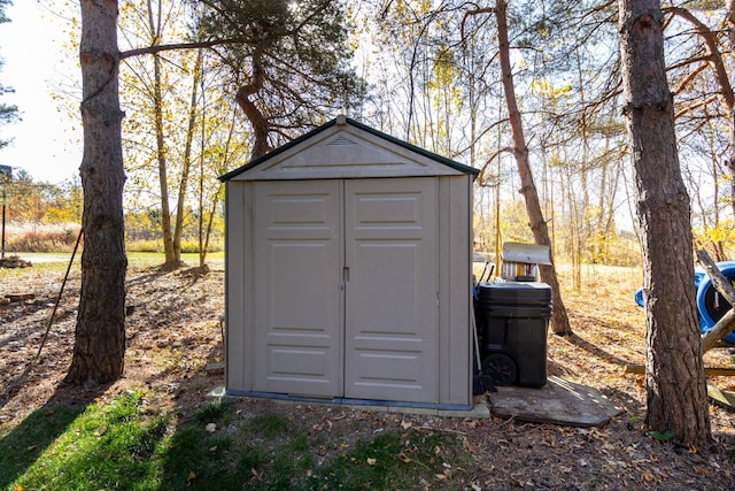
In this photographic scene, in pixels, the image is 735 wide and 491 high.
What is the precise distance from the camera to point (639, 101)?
9.07ft

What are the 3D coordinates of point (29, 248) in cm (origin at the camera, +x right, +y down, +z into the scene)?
(-1604, 16, 1798)

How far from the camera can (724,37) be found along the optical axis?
17.1 ft

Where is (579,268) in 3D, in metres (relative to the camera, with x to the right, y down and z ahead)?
(6.11, 0.66, 10.94)

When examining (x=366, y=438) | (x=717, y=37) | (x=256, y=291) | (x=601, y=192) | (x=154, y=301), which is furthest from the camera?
(x=601, y=192)

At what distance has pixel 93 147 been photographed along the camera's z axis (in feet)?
12.2

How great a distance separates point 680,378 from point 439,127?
34.4 ft

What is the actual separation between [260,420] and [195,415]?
1.89 ft

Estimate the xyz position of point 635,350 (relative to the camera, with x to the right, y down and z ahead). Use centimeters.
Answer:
(378, 147, 534)

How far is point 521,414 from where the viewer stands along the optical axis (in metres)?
3.07

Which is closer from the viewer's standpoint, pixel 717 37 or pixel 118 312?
pixel 118 312

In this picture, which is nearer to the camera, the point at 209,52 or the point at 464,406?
the point at 464,406

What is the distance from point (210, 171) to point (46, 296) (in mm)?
5357

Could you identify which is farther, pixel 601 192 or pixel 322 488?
pixel 601 192

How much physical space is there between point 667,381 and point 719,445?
55 cm

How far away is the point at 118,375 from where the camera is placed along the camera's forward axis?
12.6ft

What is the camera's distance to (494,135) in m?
12.7

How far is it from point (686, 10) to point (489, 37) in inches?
102

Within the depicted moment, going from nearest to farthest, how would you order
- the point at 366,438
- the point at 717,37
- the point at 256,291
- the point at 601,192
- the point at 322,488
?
the point at 322,488, the point at 366,438, the point at 256,291, the point at 717,37, the point at 601,192

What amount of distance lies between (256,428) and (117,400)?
1437 millimetres

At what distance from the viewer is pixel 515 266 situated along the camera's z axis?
4.51m

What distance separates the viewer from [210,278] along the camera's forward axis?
35.6 feet

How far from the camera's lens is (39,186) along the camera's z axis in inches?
485
